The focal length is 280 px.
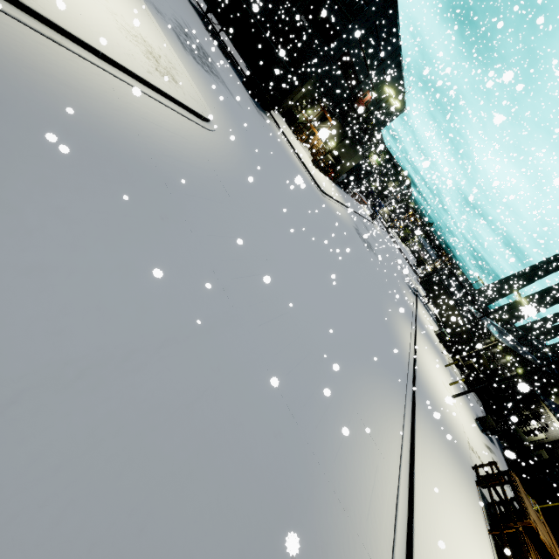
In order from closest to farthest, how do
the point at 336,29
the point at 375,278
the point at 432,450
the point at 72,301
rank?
the point at 72,301, the point at 432,450, the point at 375,278, the point at 336,29

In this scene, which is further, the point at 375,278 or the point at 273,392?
the point at 375,278

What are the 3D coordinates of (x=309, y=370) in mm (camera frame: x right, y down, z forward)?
(849, 2572, 7875)

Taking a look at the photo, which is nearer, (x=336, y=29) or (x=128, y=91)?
(x=128, y=91)

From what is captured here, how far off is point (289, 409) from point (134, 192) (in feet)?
19.6

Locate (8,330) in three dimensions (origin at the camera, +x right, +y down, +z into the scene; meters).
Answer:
(-3.15, 0.59, 3.24)

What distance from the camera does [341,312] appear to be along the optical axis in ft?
41.6

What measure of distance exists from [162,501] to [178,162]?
326 inches

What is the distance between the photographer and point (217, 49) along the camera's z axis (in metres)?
25.5

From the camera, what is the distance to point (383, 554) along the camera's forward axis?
6148 millimetres

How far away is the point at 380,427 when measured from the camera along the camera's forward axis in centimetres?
944

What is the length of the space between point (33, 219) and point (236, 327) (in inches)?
159

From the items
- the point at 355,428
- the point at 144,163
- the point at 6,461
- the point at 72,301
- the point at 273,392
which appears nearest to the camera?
the point at 6,461

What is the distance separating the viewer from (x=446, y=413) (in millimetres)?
16750

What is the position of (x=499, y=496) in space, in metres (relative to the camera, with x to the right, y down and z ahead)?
(10.96, 10.83, 13.95)

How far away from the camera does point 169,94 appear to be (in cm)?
1013

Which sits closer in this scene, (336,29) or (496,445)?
(496,445)

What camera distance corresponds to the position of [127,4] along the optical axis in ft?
39.3

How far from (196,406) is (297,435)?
2647mm

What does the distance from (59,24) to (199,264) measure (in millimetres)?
7044

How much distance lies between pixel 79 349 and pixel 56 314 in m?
0.57

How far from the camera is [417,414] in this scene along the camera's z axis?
12.2 metres

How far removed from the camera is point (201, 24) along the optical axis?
25.7 metres
